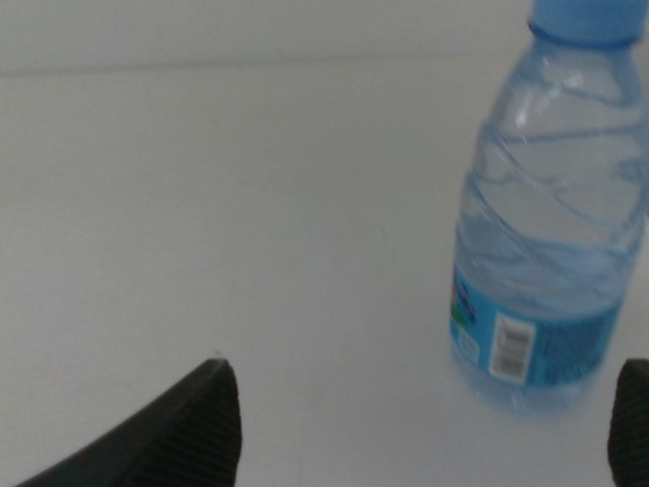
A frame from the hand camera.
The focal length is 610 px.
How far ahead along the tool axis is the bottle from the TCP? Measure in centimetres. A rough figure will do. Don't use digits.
eight centimetres

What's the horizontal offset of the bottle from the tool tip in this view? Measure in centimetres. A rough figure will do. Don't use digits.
right by four centimetres

